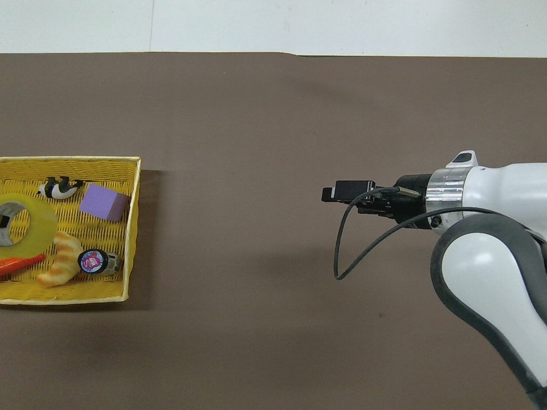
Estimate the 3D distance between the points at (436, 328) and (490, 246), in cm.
56.8
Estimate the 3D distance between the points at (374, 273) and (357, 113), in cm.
37.2
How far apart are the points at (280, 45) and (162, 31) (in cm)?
28.5
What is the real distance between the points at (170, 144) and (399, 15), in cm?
63.2
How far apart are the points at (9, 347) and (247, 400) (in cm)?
51.3
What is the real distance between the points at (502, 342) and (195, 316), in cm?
67.7
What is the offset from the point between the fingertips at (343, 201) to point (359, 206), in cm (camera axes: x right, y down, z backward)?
1.8, 0.8, 7.5
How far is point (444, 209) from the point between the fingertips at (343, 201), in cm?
19.8
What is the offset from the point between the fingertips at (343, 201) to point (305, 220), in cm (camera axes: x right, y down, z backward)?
-6.8, 4.1, -24.0
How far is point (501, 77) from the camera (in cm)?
92.8
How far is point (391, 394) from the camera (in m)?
0.82
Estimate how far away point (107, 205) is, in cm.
79.6
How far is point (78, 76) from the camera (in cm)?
92.5
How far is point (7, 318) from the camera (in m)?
0.83
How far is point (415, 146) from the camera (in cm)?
89.8
